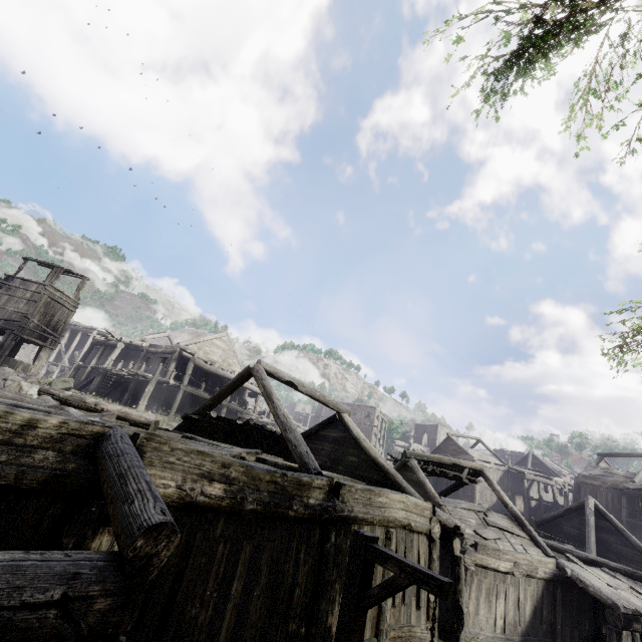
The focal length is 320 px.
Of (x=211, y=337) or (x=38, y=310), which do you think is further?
(x=211, y=337)

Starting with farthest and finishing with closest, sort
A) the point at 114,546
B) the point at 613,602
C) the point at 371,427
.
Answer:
the point at 371,427 → the point at 613,602 → the point at 114,546

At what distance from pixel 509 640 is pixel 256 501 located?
566 inches

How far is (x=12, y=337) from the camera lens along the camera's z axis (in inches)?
861

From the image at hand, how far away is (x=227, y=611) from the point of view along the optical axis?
5.17 meters

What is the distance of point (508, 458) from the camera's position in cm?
6512

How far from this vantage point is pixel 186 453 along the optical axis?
512 cm

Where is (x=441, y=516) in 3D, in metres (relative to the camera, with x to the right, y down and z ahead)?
(3.77, 6.08, 10.01)

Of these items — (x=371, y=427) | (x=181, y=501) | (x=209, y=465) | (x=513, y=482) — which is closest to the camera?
(x=181, y=501)

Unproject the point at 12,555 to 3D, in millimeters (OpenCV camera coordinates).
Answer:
(-2168, 1646, 2256)

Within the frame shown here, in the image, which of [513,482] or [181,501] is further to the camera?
[513,482]

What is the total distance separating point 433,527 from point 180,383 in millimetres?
19920

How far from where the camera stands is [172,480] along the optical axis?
190 inches

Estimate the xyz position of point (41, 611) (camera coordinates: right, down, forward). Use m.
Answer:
(-1.85, 1.92, 2.12)

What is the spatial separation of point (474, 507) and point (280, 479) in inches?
551

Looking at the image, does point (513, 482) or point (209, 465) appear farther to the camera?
point (513, 482)

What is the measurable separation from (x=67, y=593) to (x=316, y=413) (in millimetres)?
56505

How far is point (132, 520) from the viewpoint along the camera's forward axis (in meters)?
2.71

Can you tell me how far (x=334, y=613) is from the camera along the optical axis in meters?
6.64

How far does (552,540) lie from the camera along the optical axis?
2067 cm

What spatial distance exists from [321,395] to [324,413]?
4224cm

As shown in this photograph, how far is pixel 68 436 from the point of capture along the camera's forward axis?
4113mm

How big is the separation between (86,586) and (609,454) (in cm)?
4832
